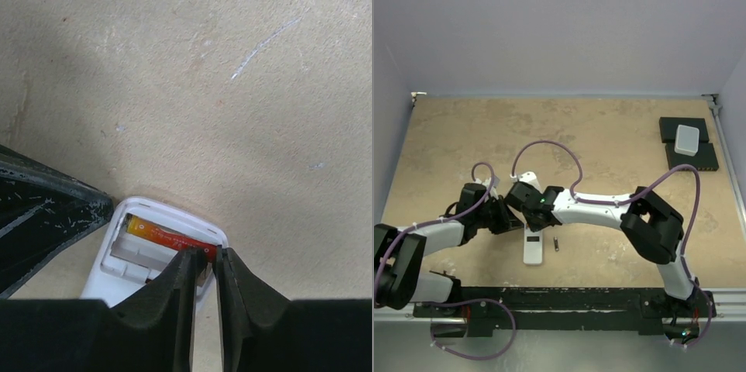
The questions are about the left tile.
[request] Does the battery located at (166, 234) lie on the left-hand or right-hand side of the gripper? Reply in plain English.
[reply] The battery located at (166, 234) is positioned to the gripper's left.
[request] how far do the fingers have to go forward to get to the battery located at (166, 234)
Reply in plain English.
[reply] Measured along the approach axis, the fingertips are short of the battery located at (166, 234) by 0.6 cm.
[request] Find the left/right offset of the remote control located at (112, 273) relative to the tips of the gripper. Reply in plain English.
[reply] To line the gripper up with the remote control located at (112, 273), it needs to move 4.2 cm to the left.
